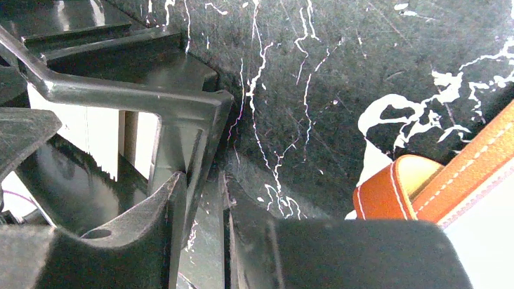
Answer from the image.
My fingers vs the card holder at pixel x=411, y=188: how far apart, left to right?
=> Estimate: 3.0 in right.
